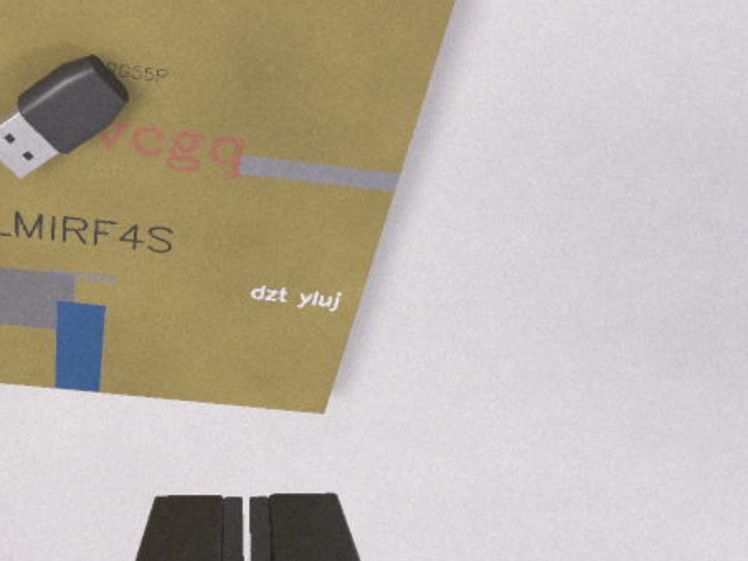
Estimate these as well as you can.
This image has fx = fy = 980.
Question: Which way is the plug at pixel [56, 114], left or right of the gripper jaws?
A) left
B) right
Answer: A

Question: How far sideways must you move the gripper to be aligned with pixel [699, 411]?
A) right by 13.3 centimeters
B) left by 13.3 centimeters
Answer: A

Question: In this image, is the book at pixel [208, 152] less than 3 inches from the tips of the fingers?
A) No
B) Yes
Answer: A

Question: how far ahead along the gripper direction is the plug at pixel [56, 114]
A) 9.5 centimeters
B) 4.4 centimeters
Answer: A

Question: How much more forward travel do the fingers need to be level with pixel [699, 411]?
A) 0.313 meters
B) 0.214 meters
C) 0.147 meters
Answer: C

